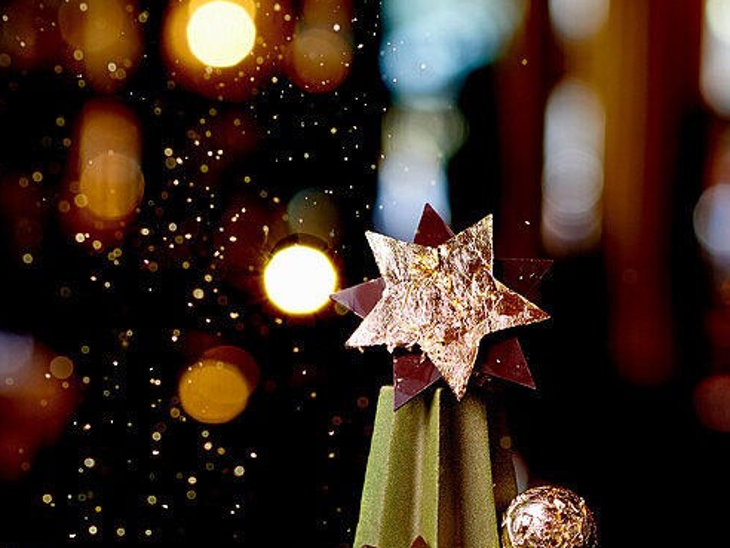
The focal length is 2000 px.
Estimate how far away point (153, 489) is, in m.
0.622
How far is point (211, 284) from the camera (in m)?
0.623
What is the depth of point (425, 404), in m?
0.548
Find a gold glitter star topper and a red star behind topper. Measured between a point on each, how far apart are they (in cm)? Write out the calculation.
Gold glitter star topper: at (442, 300), depth ≈ 53.9 cm
Red star behind topper: at (491, 357), depth ≈ 54.1 cm
Difference in the image plane ≈ 2.0 cm
Depth difference = 54.1 - 53.9 = 0.2 cm
Straight-line distance = sqrt(difference in the image plane^2 + depth difference^2) = sqrt(2.0^2 + 0.2^2) = 2.0 cm
